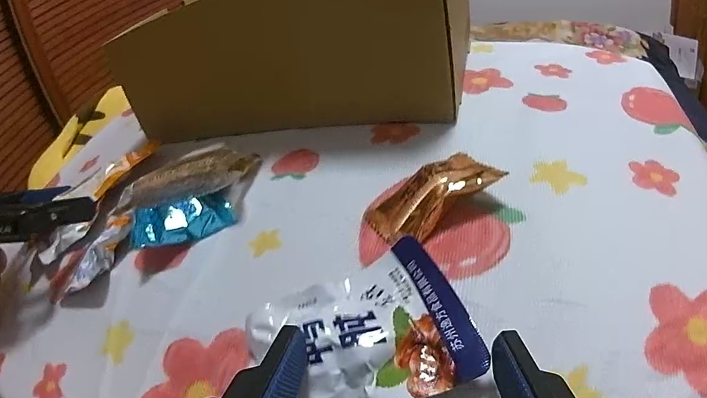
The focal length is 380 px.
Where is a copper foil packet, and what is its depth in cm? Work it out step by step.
Location: (434, 196)
Endpoints: (380, 237), (475, 159)
Apparent size = √((475 − 380)² + (237 − 159)²) = 123 px
Actual size ≈ 6.4 cm
Depth = focal length × actual size ÷ apparent size = 380 × 6.4 ÷ 123 = 19.8 cm
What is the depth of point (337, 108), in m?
0.265
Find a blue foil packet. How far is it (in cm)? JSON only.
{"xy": [185, 221], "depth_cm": 20.3}
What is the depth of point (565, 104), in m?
0.260
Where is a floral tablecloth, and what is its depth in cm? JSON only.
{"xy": [628, 221], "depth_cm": 17.1}
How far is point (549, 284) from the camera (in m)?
0.155
